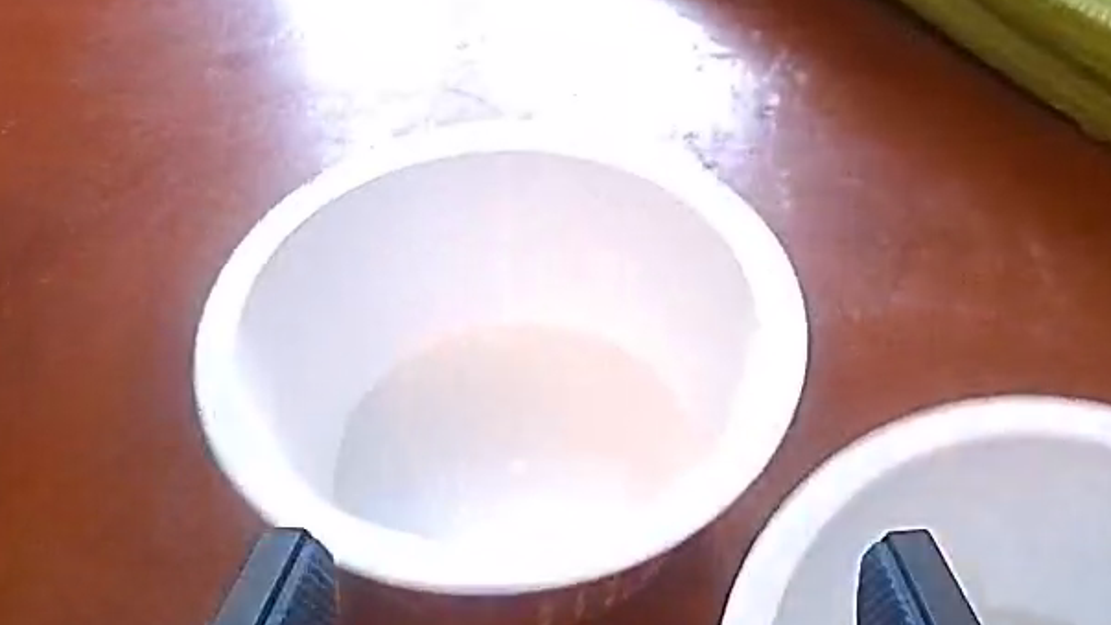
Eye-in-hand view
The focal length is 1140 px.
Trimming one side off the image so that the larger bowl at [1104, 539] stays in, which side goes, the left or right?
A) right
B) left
B
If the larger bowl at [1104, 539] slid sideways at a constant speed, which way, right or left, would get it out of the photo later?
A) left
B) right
A
